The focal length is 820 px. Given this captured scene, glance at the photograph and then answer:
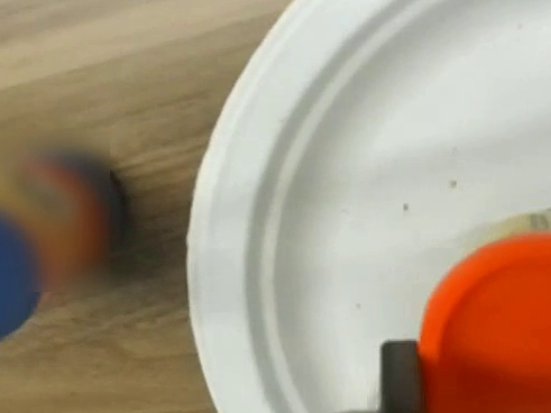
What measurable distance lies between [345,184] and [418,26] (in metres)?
0.046

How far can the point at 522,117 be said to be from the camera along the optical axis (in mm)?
208

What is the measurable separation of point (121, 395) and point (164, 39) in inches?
4.31

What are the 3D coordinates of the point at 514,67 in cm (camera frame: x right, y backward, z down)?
(6.0, -20.5, -3.5)

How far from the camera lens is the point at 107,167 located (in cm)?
24.0

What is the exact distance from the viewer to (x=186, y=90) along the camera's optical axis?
0.750 feet

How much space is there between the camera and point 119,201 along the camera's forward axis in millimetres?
241

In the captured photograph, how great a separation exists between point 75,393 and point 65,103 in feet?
0.297

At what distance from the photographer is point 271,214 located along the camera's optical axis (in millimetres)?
216

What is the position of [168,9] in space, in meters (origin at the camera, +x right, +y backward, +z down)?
(-0.027, -0.223, -0.050)

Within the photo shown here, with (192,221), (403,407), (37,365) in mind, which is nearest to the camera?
(403,407)

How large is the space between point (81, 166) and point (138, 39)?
0.037 m

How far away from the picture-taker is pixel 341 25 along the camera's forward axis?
0.644 ft

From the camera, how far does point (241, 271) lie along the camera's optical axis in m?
0.218

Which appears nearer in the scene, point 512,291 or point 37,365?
point 512,291

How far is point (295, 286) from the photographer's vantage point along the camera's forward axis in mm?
228

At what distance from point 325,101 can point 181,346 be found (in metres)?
0.091

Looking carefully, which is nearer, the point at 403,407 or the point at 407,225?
the point at 403,407

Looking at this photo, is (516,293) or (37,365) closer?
(516,293)

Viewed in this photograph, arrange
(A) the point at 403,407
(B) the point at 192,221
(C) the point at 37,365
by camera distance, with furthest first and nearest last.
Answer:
(C) the point at 37,365 > (B) the point at 192,221 > (A) the point at 403,407

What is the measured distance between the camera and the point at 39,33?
23.3 cm

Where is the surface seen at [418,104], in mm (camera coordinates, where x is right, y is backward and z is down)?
(37, -213, -26)

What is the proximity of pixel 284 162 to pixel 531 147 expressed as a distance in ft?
0.211
